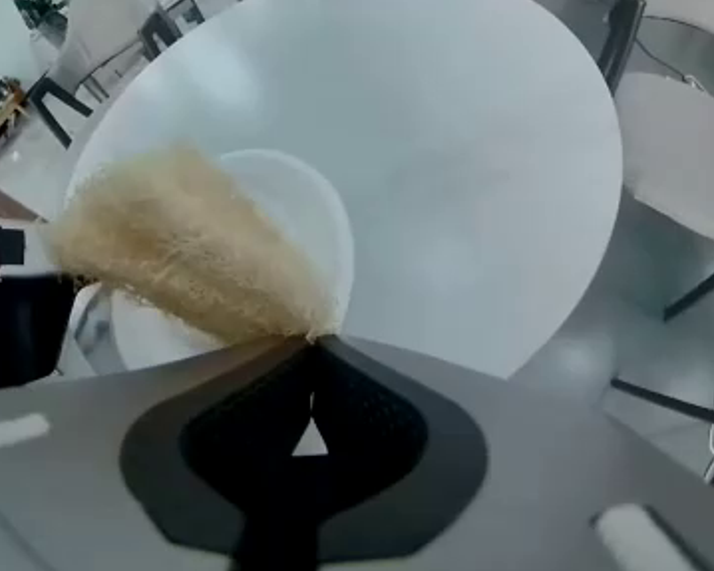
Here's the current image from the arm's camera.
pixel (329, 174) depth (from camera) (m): 0.17
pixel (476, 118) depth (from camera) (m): 0.16
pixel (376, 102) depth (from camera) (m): 0.18
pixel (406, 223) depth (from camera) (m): 0.15
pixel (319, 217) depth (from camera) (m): 0.16
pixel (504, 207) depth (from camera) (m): 0.14
